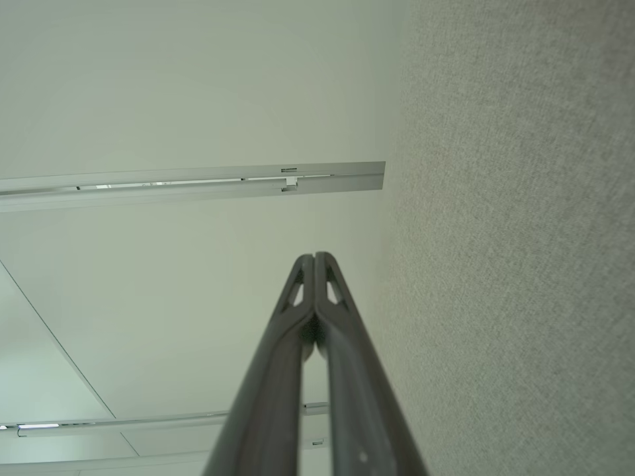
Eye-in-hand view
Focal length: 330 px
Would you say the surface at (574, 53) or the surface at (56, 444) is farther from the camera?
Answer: The surface at (56, 444).
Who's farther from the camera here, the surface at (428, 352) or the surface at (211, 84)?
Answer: The surface at (211, 84).
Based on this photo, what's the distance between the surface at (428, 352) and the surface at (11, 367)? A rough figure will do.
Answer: 125 cm.
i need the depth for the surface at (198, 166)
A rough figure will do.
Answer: 71 cm.
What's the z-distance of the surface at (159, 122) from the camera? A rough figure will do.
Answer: 65 cm.
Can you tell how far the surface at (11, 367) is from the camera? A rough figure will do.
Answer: 93 cm.
